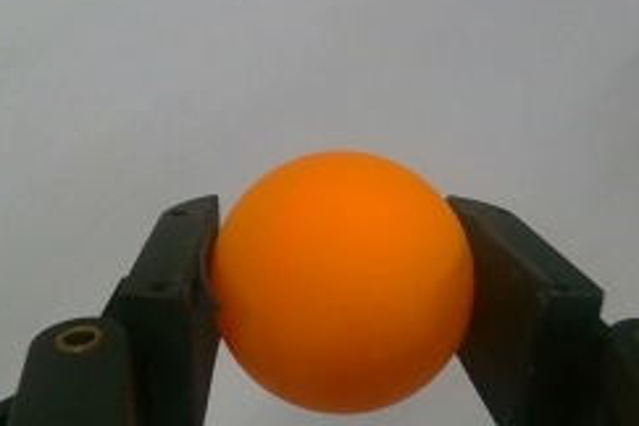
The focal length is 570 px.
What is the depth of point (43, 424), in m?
0.06
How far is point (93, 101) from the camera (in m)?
0.25
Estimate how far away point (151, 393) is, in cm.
8.0
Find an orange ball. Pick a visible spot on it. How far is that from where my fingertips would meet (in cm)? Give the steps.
Where the fingertips would meet: pixel (324, 247), depth ≈ 11.2 cm
Orange ball: pixel (340, 264), depth ≈ 8.3 cm
Ahead = object depth - fingertip depth = 8.3 - 11.2 = -2.9 cm
Right of the fingertips ≈ 0.0 cm
Down from the fingertips ≈ 0.2 cm
Distance = √(ahead² + right² + down²) = √((-2.9)² + 0.0² + 0.2²) = 2.9 cm
